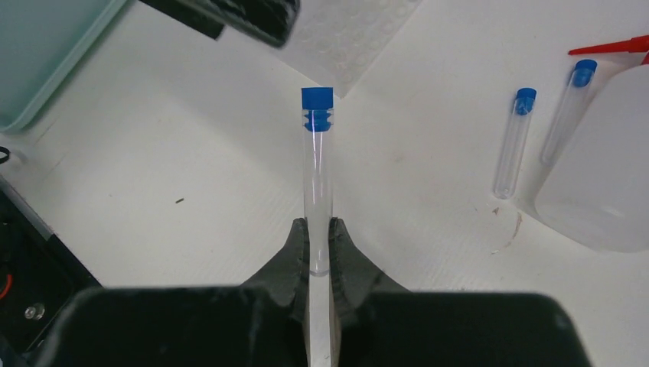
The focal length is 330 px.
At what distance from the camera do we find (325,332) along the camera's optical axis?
0.096 metres

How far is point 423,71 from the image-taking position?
0.269 metres

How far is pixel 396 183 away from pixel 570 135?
116mm

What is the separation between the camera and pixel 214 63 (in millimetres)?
312

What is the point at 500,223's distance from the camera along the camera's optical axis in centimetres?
23.0

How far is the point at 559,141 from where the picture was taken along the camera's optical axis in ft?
0.772

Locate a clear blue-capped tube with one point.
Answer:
(317, 153)

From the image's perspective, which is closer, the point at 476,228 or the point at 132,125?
the point at 476,228

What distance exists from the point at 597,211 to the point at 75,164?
41.4cm

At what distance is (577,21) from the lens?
0.255 m

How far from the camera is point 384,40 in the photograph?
0.283m

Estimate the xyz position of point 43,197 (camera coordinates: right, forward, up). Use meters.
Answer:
(-0.269, 0.312, -0.011)

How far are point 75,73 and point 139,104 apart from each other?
0.096m

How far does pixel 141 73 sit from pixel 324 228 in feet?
0.981

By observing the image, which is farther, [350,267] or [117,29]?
[117,29]

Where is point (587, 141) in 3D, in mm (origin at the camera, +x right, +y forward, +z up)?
(158, 197, 27)

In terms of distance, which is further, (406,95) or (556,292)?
(406,95)

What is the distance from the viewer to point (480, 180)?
0.240 meters
